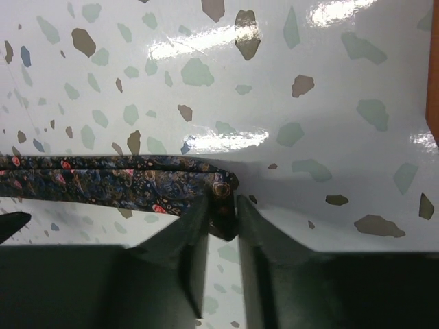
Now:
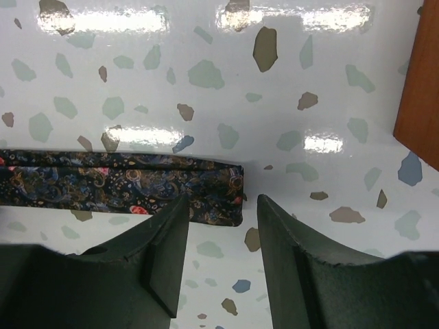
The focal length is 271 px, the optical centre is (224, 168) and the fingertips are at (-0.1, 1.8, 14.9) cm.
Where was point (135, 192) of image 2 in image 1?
[153, 191]
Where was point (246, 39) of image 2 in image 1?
[226, 28]
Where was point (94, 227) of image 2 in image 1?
[135, 224]
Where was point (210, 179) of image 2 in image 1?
[201, 182]
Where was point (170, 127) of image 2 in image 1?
[175, 128]
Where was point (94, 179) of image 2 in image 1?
[124, 179]
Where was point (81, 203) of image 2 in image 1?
[118, 202]
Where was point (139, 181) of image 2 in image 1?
[154, 181]
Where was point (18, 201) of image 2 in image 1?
[80, 199]
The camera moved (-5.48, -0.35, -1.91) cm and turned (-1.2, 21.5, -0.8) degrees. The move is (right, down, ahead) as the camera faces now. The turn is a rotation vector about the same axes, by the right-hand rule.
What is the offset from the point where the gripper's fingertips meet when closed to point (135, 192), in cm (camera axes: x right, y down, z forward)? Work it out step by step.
Same point in image 1: (153, 191)
Lens distortion: small
Corrected for the turn = (153, 191) rotated by (1.2, -21.5, 0.8) degrees = (26, 187)
Parallax in x = 26 − 135 = -109 px
Pixels from centre = 26 − 224 = -198 px
Depth = (focal length × move right − pixels from centre × move ahead) / parallax = (271 × (-5.48) − (-198) × (-1.91)) / (-109) = (-1485.08 − 378.18) / (-109) = -1863.26 / (-109) = 17.1 cm
Right of the camera = (x − centre x) × depth / focal length = (135 − 224) × 17.1 / 271 = -5.6 cm
Down from the camera = (y − centre y) × depth / focal length = (192 − 168) × 17.1 / 271 = 1.5 cm
From the fingertips = (right, down, depth) − fingertips = (-5.6, 1.5, 17.1) − (-0.1, 1.8, 14.9) = (-5.5, -0.3, 2.2) cm
Between the fingers? no
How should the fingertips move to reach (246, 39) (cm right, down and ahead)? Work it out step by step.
Same point in image 1: (226, 28)
Lens distortion: small
Corrected for the turn = (226, 28) rotated by (1.2, -21.5, 0.8) degrees = (121, 10)
Parallax in x = 121 − 246 = -125 px
Pixels from centre = 121 − 224 = -103 px
Depth = (focal length × move right − pixels from centre × move ahead) / parallax = (271 × (-5.48) − (-103) × (-1.91)) / (-125) = (-1485.08 − 196.73) / (-125) = -1681.81 / (-125) = 13.5 cm
Right of the camera = (x − centre x) × depth / focal length = (246 − 224) × 13.5 / 271 = 1.1 cm
Down from the camera = (y − centre y) × depth / focal length = (39 − 168) × 13.5 / 271 = -6.4 cm
From the fingertips = (right, down, depth) − fingertips = (1.1, -6.4, 13.5) − (-0.1, 1.8, 14.9) = (1.2, -8.2, -1.4) cm
Between the fingers? no
